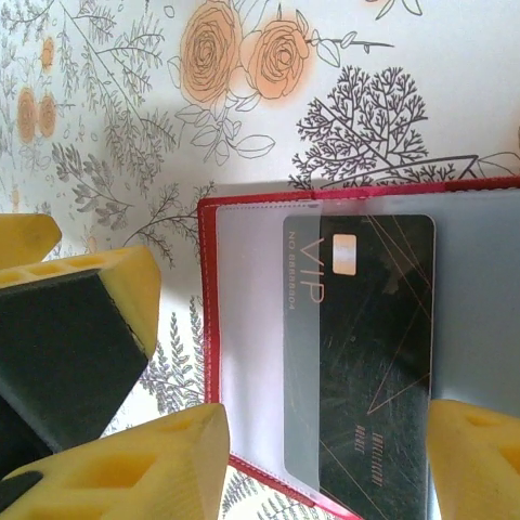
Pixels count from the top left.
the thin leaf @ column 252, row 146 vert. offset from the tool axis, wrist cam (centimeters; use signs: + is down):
-4
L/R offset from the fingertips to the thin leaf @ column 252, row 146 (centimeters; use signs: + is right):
-3
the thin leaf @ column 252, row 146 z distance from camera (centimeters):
16
